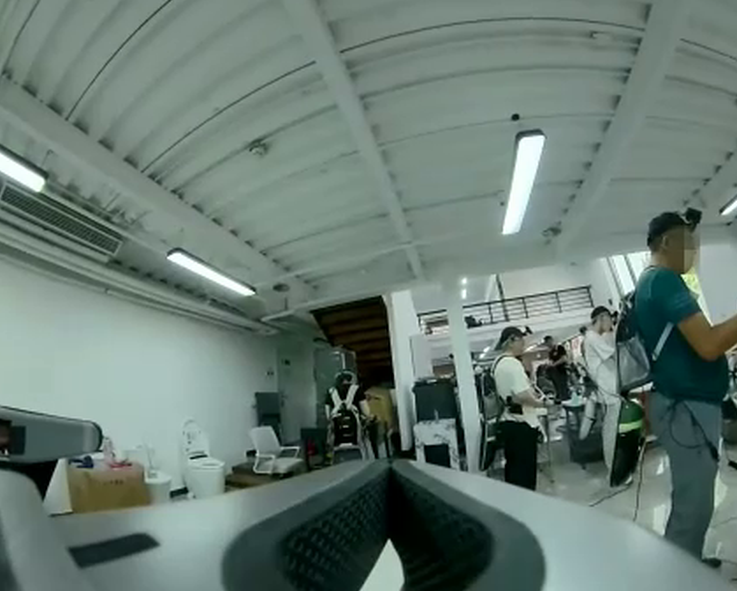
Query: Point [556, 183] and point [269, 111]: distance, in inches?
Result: 90.6
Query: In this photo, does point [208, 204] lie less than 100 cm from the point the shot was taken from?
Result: no
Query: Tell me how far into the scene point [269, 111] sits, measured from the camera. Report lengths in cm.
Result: 140.9
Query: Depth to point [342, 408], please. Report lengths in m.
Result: 2.291
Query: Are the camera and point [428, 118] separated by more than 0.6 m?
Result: yes
